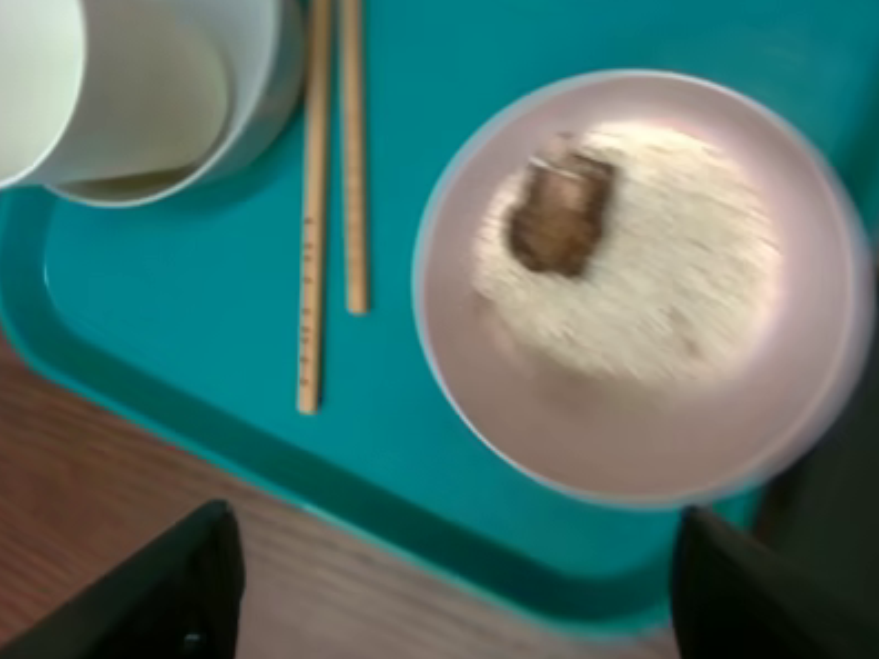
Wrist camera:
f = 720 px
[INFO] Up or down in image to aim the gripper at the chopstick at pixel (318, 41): Up
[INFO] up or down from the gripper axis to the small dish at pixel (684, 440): Down
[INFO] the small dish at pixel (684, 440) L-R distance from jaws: Right 7.1cm
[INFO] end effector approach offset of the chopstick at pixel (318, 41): 19.9cm
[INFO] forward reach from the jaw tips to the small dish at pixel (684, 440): 10.9cm
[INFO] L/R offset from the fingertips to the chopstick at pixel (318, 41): Left 5.0cm
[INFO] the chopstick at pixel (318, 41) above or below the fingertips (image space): Above
